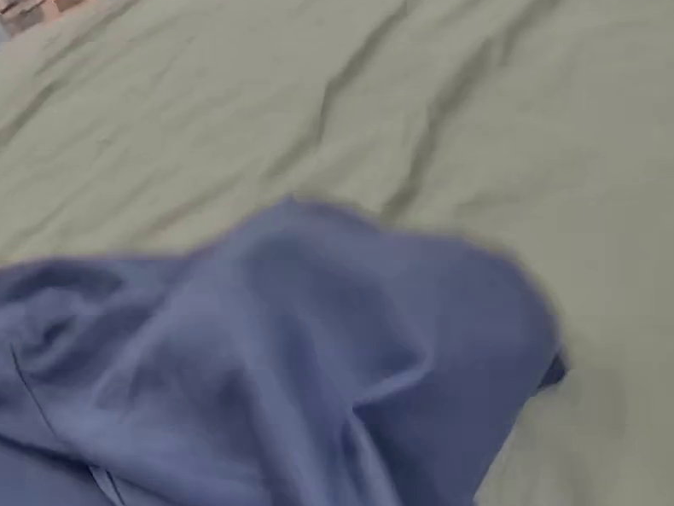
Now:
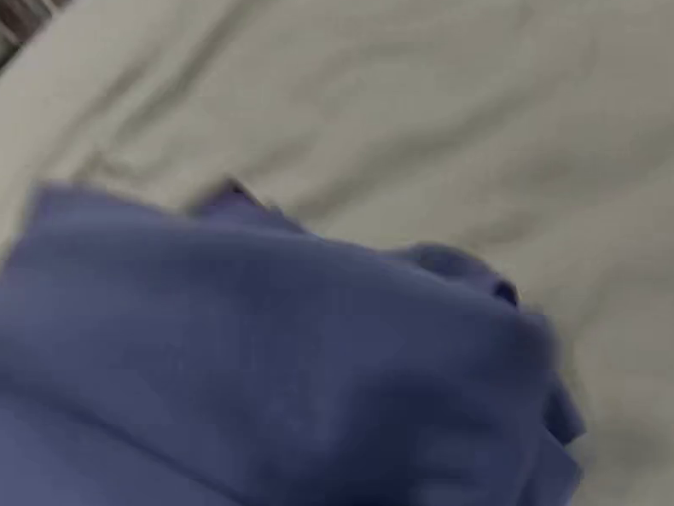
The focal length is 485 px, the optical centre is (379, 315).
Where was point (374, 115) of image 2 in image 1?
[20, 217]
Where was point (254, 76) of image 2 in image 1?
out of view
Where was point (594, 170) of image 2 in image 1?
[87, 225]
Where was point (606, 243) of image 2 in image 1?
[76, 256]
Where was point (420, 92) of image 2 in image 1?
[41, 201]
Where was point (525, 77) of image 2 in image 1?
[85, 184]
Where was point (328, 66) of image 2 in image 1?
[13, 192]
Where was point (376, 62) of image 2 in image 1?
[33, 187]
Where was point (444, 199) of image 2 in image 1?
[28, 252]
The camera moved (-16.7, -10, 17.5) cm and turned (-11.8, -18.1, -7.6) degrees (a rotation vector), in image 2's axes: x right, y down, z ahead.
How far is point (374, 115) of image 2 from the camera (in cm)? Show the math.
In image 1: (20, 217)
Lens distortion: too large to triangulate
Depth by eye ~ 20.3 cm
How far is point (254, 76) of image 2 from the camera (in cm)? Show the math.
In image 1: out of view, so can't triangulate
Depth by eye ~ 25.8 cm
